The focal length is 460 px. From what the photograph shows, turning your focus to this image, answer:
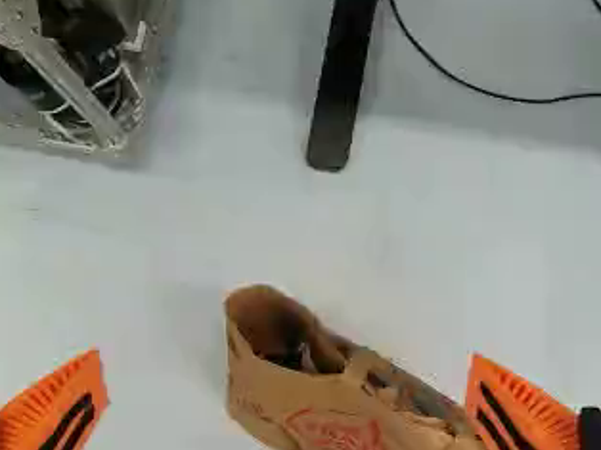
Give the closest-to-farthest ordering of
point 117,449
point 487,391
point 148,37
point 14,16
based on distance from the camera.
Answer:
1. point 487,391
2. point 14,16
3. point 117,449
4. point 148,37

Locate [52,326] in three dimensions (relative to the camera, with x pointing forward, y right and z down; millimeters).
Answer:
(672, -377, 156)

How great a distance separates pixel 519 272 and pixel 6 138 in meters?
0.840

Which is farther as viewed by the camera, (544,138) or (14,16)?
(544,138)

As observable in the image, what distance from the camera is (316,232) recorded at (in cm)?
72.0

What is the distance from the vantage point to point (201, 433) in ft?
2.135

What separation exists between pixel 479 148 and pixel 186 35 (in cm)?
51.2

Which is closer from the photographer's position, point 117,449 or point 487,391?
point 487,391

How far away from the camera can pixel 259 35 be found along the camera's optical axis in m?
0.786

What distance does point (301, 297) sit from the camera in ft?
2.288

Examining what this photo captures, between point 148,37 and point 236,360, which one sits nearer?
point 236,360

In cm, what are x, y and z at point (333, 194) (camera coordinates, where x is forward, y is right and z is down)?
(73.5, 5.2, -4.5)

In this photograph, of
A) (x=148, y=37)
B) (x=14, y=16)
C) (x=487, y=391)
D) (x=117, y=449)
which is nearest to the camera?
(x=487, y=391)

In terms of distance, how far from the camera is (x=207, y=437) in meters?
0.650

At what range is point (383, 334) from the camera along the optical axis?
693 mm

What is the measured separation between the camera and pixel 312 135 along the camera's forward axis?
2.406 feet

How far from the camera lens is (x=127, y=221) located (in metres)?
0.711

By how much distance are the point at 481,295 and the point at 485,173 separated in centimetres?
19.6

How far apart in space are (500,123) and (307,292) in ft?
1.370

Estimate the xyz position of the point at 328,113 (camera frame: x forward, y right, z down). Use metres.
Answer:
(0.727, 0.042, -0.167)

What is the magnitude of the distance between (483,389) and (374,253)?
55.6cm

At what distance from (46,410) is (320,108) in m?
0.648

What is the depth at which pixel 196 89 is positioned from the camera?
0.761 meters
